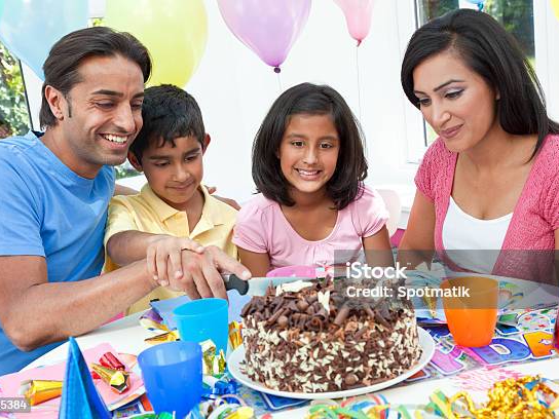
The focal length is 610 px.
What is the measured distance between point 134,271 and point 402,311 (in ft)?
2.05

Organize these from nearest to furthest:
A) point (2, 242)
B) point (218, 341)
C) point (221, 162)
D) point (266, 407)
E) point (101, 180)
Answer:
point (266, 407) → point (218, 341) → point (2, 242) → point (101, 180) → point (221, 162)

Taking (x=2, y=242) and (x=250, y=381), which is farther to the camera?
(x=2, y=242)

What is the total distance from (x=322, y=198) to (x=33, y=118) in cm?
215

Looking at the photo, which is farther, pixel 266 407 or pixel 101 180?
pixel 101 180

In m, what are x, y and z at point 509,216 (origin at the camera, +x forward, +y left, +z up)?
(1.55, -0.58, -0.02)

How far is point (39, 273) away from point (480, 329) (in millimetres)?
957

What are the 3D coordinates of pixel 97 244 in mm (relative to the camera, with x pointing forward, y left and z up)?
(1644, 492, -96)

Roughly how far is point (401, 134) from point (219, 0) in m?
1.48

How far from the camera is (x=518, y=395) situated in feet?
2.59

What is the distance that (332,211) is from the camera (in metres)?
1.89

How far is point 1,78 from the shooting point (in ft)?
10.8

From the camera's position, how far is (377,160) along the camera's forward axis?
3604 mm

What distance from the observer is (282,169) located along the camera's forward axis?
6.18 feet

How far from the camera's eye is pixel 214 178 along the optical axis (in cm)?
399

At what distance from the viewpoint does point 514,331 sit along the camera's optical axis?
1.08 m

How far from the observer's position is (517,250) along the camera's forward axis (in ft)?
4.95

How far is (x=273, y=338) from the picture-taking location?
35.2 inches

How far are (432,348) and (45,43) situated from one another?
187 centimetres

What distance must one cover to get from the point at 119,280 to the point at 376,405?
667 millimetres

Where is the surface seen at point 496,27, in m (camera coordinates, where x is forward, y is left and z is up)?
(1.52, -0.54, 0.45)

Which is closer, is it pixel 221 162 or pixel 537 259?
pixel 537 259

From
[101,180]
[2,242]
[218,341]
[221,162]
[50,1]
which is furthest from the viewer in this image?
[221,162]
